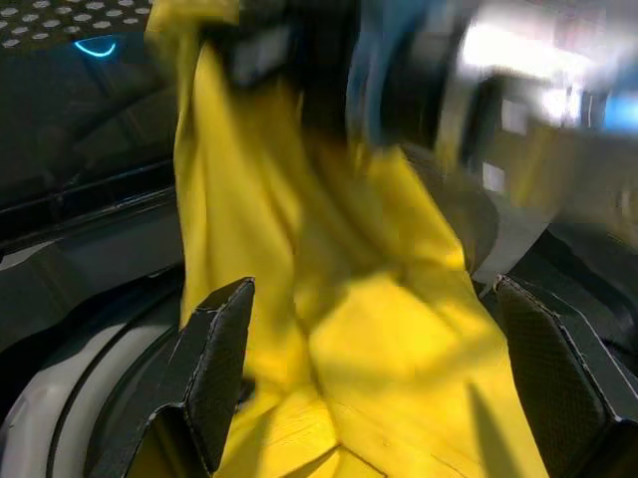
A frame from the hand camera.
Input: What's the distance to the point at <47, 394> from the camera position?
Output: about 359mm
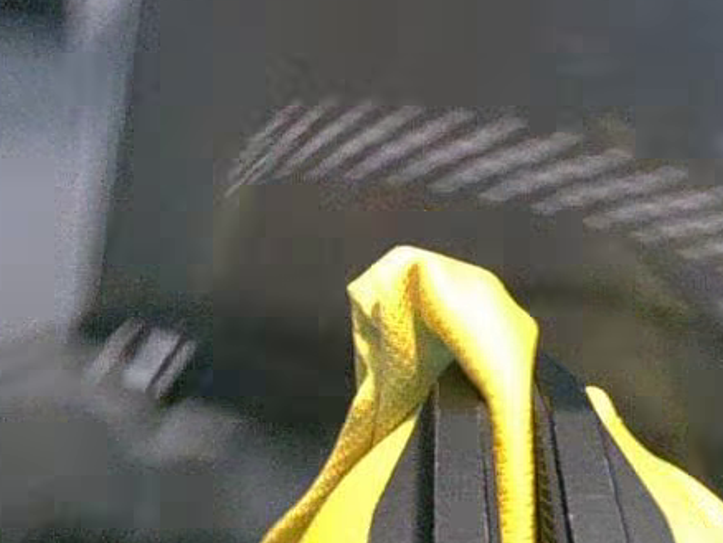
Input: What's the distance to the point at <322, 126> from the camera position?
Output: about 306mm
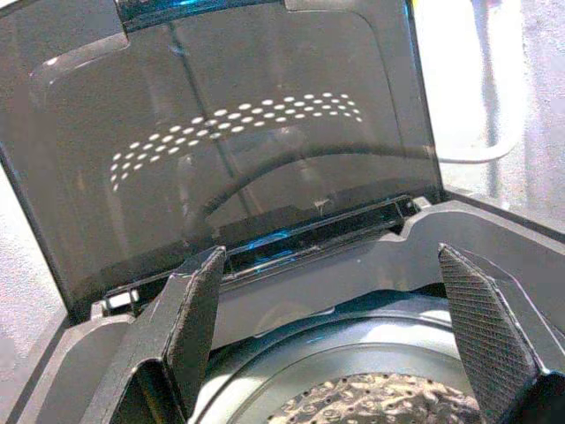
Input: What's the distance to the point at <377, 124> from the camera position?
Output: about 390mm
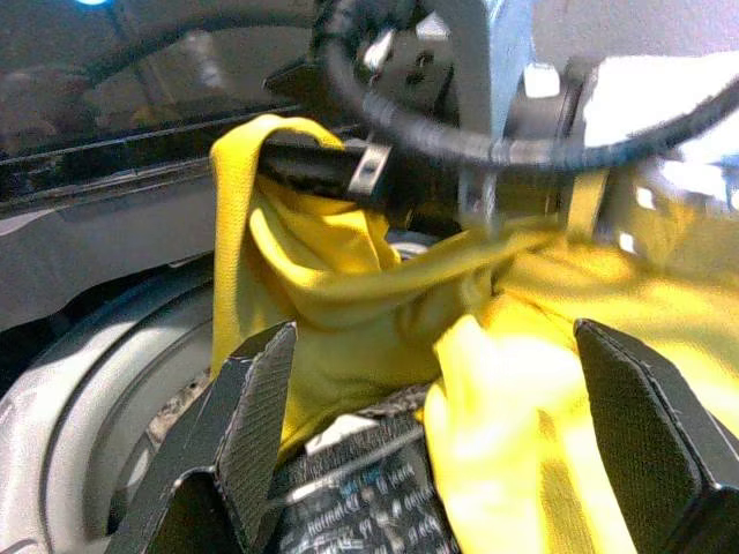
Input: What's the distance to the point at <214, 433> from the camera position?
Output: about 70mm
